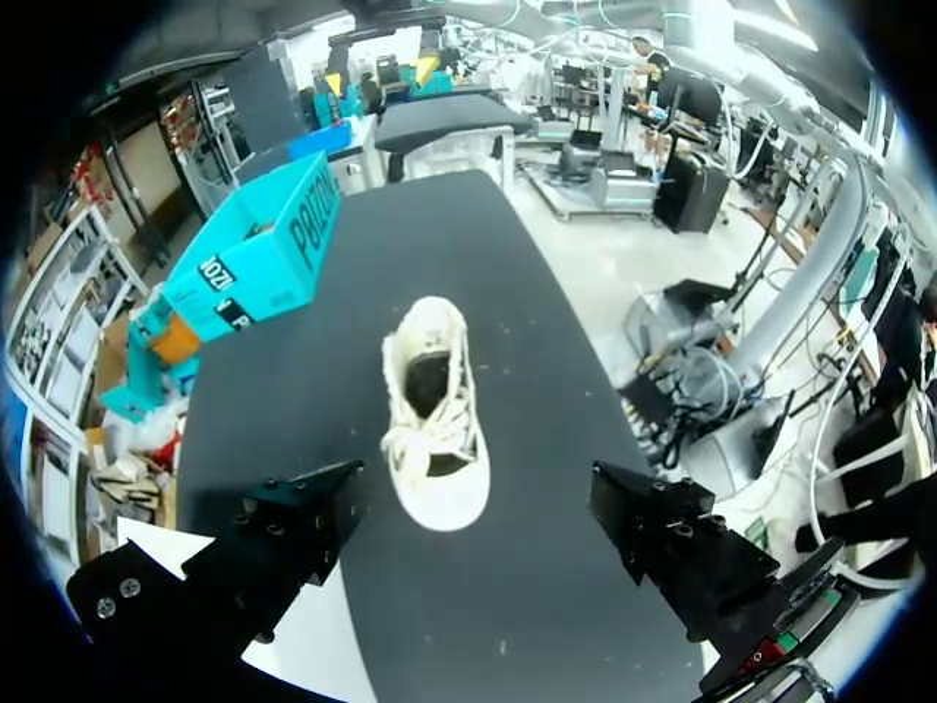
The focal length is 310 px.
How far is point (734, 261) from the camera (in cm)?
168.2
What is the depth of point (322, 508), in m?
0.07
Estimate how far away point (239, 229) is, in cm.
55.3
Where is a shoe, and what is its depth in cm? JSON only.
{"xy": [434, 423], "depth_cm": 25.8}
